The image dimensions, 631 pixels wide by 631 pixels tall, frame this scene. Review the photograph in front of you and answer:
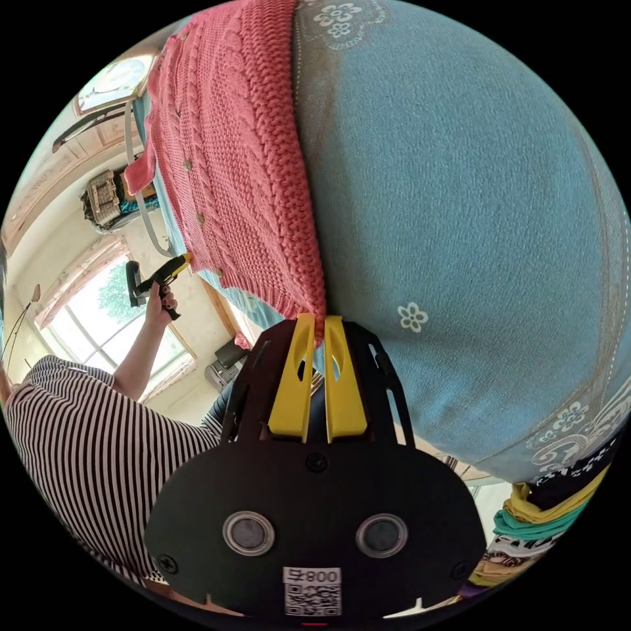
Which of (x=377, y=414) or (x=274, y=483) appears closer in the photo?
(x=274, y=483)

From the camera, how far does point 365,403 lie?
2.66 inches

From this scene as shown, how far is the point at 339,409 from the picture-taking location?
0.07 metres

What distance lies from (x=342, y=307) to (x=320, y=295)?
0.65 inches

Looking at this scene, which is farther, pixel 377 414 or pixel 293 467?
pixel 377 414

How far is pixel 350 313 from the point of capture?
0.11m

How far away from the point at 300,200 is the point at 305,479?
0.11m

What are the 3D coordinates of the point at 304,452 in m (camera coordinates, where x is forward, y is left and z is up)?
(0.046, 0.004, -0.039)

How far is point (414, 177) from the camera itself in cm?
4.7

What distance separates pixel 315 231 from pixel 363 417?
0.09 metres

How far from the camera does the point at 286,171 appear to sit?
0.07 metres

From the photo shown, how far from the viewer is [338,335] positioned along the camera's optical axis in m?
0.10

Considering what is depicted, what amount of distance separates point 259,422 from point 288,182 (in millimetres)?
105

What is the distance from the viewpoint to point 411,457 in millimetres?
44

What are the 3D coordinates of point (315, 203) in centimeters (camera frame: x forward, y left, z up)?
(8.5, 0.2, 6.0)

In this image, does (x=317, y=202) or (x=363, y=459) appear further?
(x=317, y=202)

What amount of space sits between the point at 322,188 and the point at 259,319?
0.19 meters

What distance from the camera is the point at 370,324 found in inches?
4.11

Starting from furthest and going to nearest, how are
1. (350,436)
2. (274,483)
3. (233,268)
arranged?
(233,268) → (350,436) → (274,483)

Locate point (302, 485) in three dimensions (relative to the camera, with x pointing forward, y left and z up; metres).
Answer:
(0.038, 0.004, -0.045)

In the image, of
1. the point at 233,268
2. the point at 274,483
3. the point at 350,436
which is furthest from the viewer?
the point at 233,268

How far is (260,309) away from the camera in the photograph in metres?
0.21
